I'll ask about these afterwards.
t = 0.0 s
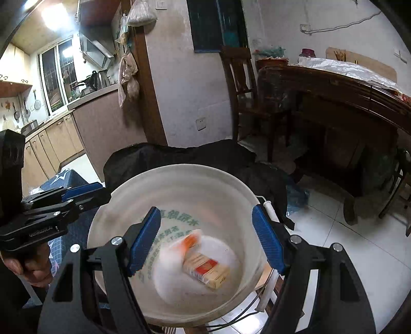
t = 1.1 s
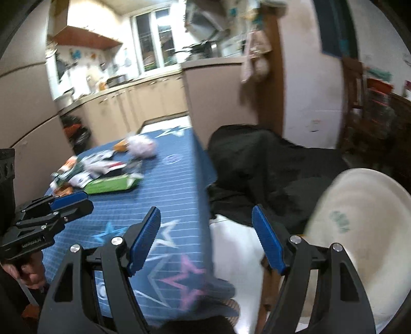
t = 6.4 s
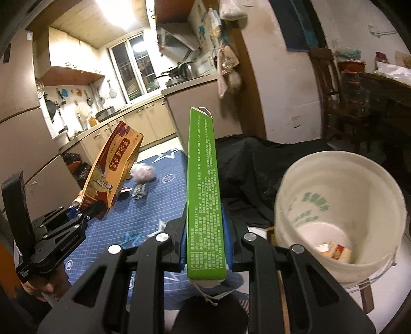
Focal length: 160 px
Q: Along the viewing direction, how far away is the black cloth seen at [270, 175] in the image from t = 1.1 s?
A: The black cloth seen at [270, 175] in the image from t = 1.1 s sits 74.7 centimetres from the camera.
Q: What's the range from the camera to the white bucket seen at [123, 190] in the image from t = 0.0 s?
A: From where the picture was taken, the white bucket seen at [123, 190] in the image from t = 0.0 s is about 24.1 centimetres away.
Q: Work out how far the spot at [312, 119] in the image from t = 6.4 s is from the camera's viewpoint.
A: The distance from the camera to the spot at [312, 119] in the image from t = 6.4 s comes out to 108.3 centimetres.
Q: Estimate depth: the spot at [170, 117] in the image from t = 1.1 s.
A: Along the camera's viewing axis, the spot at [170, 117] in the image from t = 1.1 s is 249.4 centimetres out.
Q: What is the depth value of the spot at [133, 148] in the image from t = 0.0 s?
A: The depth of the spot at [133, 148] in the image from t = 0.0 s is 101.0 centimetres.
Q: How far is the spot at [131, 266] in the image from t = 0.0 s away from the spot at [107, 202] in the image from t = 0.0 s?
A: Between the spot at [131, 266] in the image from t = 0.0 s and the spot at [107, 202] in the image from t = 0.0 s, the distance is 10.9 centimetres.
